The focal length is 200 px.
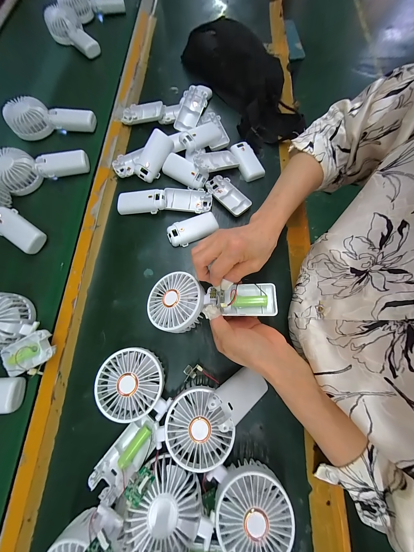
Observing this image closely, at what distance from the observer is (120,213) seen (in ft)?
1.25

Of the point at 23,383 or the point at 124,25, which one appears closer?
the point at 23,383

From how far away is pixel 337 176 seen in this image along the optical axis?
30.5 cm

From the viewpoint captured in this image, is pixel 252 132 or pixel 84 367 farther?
pixel 252 132

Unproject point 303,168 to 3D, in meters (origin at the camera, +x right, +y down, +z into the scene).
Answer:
(0.135, -0.150, 0.274)

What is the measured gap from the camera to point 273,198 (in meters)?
0.27

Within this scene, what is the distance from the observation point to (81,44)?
0.57 metres

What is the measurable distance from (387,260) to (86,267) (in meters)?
0.42

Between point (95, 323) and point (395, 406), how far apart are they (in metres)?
0.38

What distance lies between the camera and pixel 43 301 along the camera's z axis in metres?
0.35

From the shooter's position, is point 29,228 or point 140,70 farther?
point 140,70

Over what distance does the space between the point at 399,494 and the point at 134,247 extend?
438mm

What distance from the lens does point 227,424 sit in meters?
0.23

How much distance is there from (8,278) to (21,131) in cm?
35.1

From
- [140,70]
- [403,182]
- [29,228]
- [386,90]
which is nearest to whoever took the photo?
[403,182]

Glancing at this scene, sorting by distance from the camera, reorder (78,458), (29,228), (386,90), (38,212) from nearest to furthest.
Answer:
(386,90) → (78,458) → (29,228) → (38,212)

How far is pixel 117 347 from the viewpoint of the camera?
0.988ft

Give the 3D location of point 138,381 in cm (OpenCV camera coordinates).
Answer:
(-9.0, 13.9, 25.7)

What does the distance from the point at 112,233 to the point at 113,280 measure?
3.52 inches

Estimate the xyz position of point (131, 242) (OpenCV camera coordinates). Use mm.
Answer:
(-138, -61, 357)

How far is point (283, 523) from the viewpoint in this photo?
0.22 meters

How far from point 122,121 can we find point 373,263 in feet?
1.86

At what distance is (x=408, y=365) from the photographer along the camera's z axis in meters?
0.17
